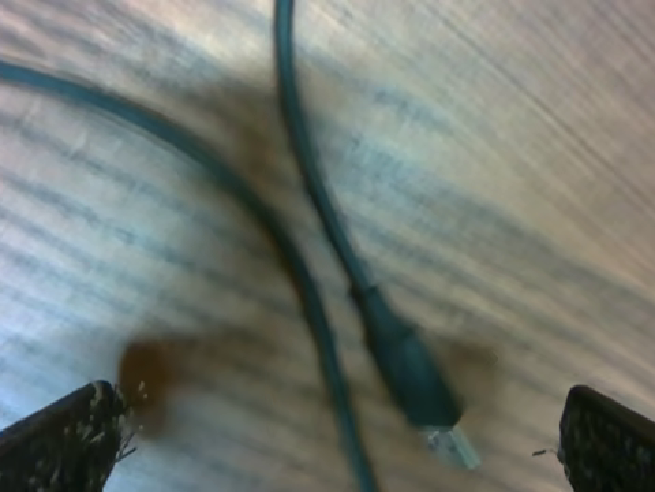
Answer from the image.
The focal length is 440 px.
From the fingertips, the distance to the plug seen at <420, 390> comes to 2.8cm.
